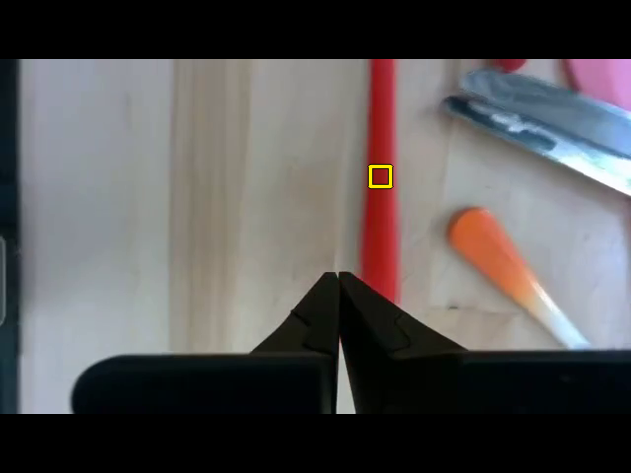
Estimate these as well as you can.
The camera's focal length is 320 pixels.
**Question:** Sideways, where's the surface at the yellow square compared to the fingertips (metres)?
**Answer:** Right by 0.019 m.

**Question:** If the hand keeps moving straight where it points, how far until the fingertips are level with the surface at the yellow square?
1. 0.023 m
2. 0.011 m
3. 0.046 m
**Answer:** 3. 0.046 m

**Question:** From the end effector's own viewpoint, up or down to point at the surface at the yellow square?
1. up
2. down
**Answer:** 1. up

